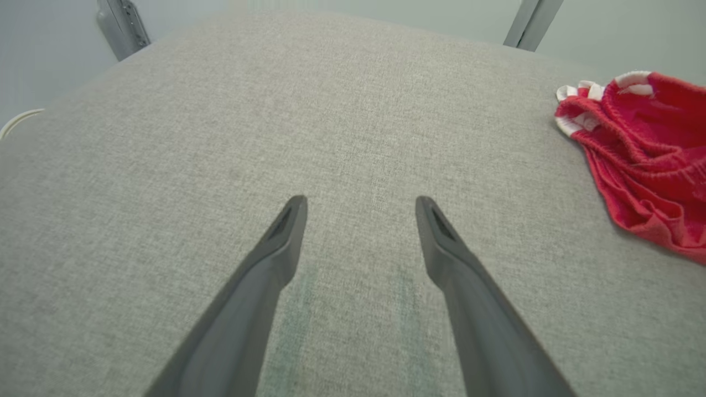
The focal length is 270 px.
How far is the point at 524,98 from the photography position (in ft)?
0.771

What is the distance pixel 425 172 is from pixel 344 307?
0.317 feet

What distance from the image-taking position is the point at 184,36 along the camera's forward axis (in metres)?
0.283

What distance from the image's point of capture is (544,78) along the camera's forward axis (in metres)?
0.268

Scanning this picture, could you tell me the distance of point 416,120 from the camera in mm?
203

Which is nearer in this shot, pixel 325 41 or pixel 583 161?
pixel 583 161

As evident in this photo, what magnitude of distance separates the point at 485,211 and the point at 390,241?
2.46 inches

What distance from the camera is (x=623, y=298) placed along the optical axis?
13.6cm

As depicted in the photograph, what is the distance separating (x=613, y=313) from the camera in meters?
0.132

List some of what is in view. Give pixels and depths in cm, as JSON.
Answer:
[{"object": "garment", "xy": [647, 148], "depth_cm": 16.2}]

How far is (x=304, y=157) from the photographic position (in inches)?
6.89

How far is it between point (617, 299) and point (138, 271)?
0.246m

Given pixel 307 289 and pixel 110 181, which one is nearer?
pixel 307 289

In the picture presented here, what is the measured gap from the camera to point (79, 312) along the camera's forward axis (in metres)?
0.121

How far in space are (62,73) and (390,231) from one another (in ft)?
2.585

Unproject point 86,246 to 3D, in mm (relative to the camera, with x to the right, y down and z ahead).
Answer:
(-139, 25, 136)

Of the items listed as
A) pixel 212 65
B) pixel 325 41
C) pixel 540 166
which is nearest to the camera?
pixel 540 166

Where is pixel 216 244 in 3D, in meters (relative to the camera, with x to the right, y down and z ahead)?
(-0.071, 0.024, 0.141)
